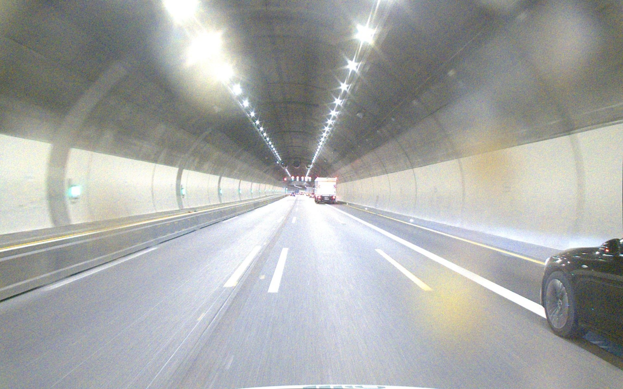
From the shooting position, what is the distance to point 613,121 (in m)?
12.0

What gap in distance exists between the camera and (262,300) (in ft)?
24.4

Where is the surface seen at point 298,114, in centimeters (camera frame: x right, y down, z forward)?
(-161, -657, 4685)

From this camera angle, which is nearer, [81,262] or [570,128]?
[81,262]

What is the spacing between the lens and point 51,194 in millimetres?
19898

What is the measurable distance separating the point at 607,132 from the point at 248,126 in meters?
38.8

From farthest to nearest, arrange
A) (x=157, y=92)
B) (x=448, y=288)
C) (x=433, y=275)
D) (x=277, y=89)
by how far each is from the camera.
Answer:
(x=277, y=89), (x=157, y=92), (x=433, y=275), (x=448, y=288)

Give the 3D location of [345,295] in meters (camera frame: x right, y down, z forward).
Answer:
(0.42, 1.48, 7.82)

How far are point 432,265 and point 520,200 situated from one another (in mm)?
8030

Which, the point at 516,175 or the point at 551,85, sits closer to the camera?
the point at 551,85

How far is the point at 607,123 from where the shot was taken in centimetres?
1217

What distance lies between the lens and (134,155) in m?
28.6

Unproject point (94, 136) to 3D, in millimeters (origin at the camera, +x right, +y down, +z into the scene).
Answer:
(-9638, -2252, 22699)

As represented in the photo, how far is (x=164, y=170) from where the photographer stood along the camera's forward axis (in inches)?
1392

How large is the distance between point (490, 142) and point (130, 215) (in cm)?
1879

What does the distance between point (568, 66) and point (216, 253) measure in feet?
31.1

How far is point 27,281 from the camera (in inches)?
307

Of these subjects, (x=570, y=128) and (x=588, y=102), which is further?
(x=570, y=128)

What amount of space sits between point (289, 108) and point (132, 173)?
696 inches

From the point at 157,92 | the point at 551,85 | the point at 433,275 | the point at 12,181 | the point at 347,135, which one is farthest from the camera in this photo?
the point at 347,135

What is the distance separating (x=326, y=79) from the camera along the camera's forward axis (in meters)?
30.7

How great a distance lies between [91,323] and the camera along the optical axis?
615 centimetres

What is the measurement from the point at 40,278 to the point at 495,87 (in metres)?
13.8
